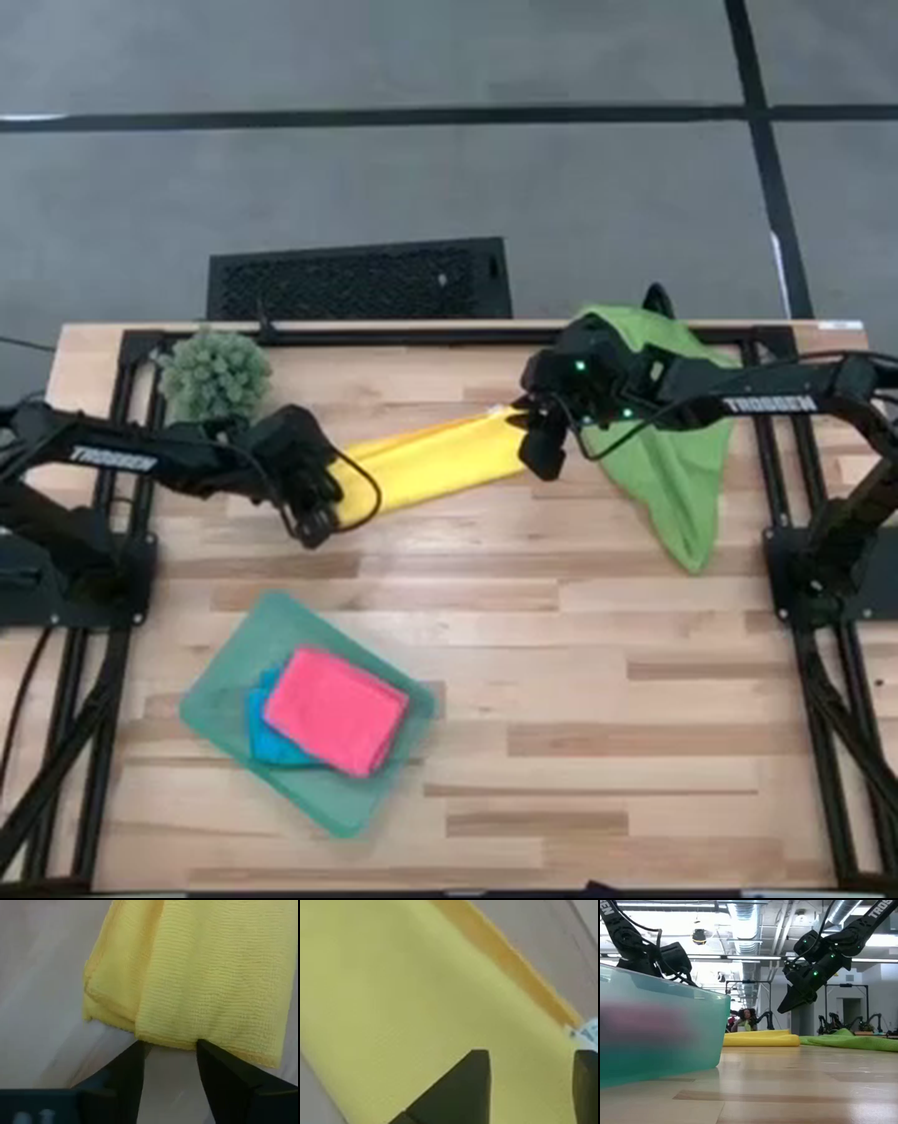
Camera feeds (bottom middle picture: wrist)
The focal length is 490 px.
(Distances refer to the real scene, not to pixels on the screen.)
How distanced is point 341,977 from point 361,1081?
0.158 ft

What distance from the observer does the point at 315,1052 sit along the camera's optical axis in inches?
8.44

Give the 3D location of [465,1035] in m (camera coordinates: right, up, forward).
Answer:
(0.007, -0.010, 0.206)

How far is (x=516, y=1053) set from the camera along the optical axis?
20.0 centimetres

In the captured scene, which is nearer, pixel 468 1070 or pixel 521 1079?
pixel 468 1070

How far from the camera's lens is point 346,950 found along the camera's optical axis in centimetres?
22.7

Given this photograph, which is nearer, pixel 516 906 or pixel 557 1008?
pixel 557 1008

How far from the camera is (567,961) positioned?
0.221 metres

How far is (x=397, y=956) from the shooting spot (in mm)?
223

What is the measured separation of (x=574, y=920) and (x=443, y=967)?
68 millimetres

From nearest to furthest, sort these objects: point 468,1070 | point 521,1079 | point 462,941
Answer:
point 468,1070 < point 521,1079 < point 462,941

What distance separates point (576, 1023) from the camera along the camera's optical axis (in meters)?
0.206

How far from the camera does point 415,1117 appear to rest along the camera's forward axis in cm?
7.4

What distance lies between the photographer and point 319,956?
0.228 m

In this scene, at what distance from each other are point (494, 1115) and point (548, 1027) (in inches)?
1.68

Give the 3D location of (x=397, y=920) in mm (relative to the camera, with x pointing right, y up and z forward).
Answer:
(-24, 43, 229)

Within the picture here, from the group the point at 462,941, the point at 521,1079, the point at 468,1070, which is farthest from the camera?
the point at 462,941

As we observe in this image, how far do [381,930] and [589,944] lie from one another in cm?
9.7

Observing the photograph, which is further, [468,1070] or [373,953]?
[373,953]

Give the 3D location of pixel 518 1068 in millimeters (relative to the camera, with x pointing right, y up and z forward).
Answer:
(28, -23, 197)

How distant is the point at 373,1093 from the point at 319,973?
61mm

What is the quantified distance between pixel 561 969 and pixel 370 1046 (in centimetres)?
9.1

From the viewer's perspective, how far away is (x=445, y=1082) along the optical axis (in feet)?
0.288
